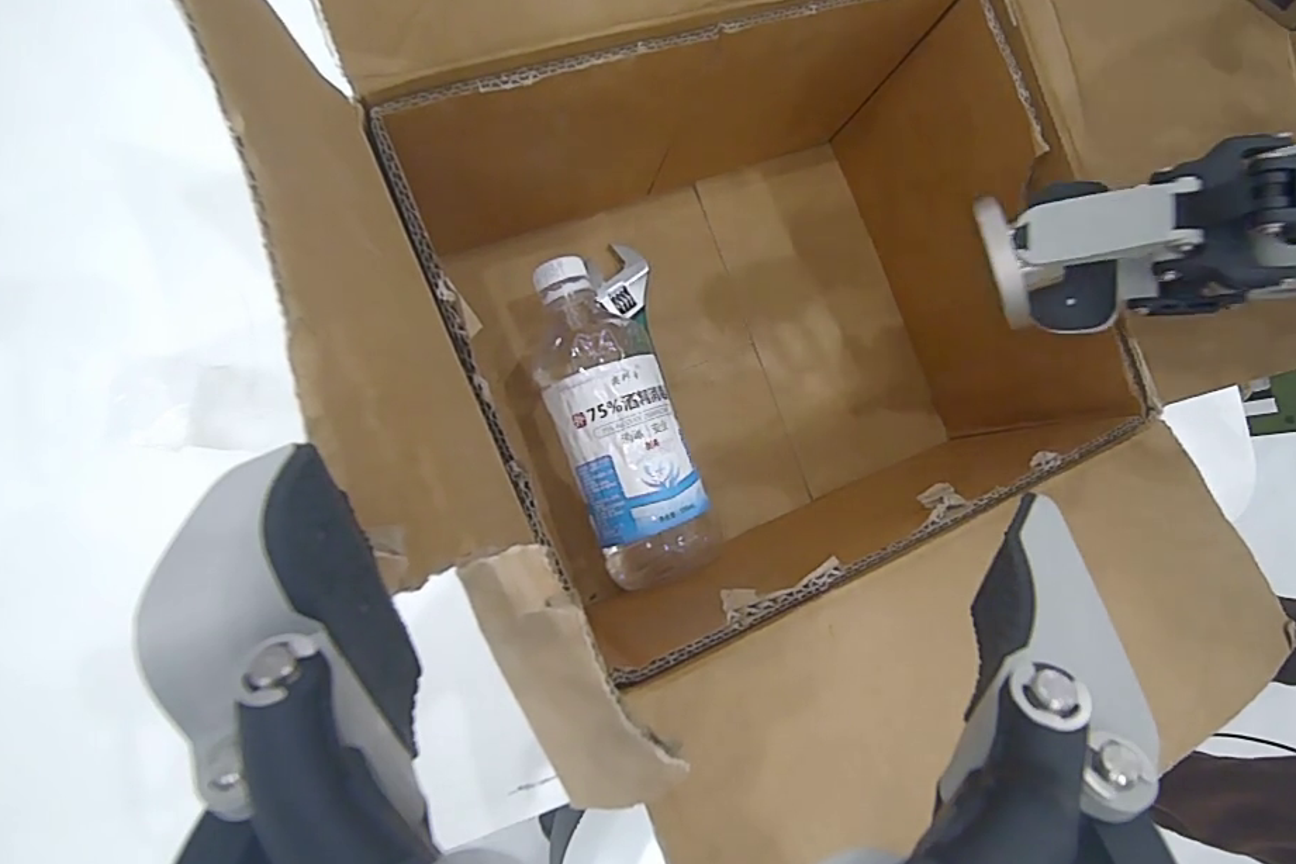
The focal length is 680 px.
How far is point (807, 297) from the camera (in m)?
0.45
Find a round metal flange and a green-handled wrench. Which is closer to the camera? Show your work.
Round metal flange: pixel (1004, 265), depth: about 25.5 cm
Green-handled wrench: pixel (624, 279), depth: about 41.2 cm
Comparison: 25.5 < 41.2
Answer: round metal flange
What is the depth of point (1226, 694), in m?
0.27
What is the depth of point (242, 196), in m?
0.37
